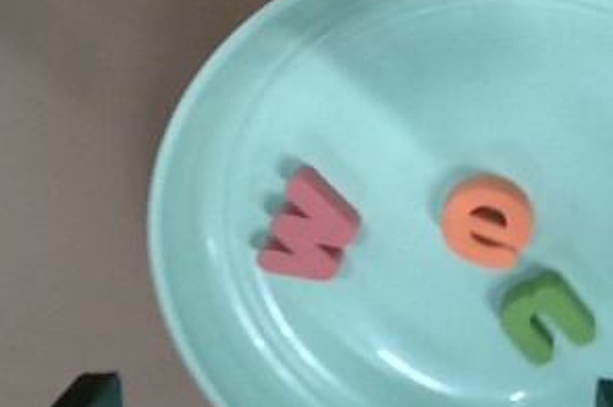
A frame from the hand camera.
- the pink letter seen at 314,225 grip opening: 22 mm
